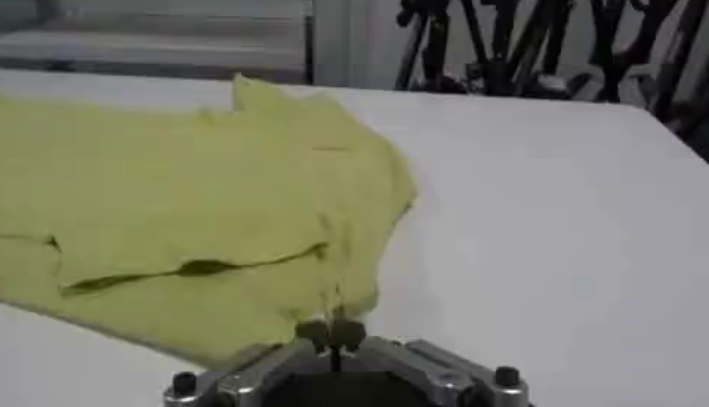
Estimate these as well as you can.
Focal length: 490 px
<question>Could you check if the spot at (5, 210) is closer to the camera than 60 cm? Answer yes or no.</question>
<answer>yes</answer>
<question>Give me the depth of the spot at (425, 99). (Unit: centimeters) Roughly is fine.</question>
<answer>Roughly 60 cm from the viewpoint.</answer>
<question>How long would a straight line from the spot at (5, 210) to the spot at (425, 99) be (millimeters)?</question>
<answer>Looks like 445 mm.</answer>
